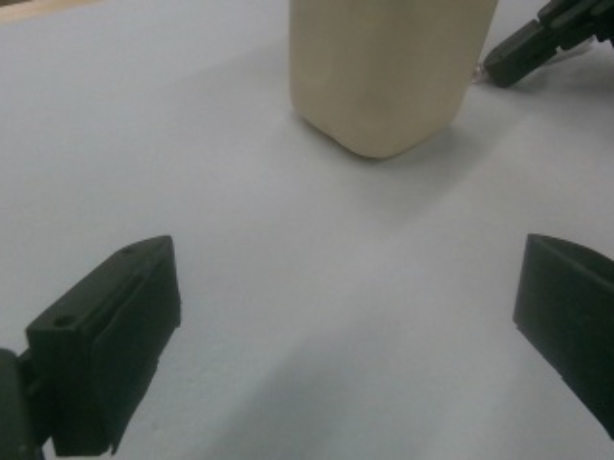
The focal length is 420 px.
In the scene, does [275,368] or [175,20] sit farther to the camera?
[175,20]

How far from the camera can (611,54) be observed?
1.087 feet

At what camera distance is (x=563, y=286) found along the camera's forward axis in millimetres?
80

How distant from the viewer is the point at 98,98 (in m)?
0.258

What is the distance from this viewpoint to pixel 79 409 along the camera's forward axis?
0.063m

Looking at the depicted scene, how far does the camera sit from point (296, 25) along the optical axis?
0.675 ft

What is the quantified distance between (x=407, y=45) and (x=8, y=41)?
0.987 ft

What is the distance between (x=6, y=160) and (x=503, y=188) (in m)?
0.261

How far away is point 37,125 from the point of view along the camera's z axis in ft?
0.779

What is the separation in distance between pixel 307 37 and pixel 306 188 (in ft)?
0.241

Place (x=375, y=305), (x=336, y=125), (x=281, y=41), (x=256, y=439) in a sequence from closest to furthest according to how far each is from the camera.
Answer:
(x=256, y=439) → (x=375, y=305) → (x=336, y=125) → (x=281, y=41)

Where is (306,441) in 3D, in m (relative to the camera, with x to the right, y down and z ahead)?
(0.000, 0.068, 0.133)

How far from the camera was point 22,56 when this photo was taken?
290 millimetres

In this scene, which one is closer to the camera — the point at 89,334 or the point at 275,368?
the point at 89,334

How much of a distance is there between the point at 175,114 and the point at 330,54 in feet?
0.353

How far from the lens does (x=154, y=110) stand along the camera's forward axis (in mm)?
253

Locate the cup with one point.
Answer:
(384, 66)

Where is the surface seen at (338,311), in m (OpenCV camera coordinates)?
(0.013, 0.032, 0.165)
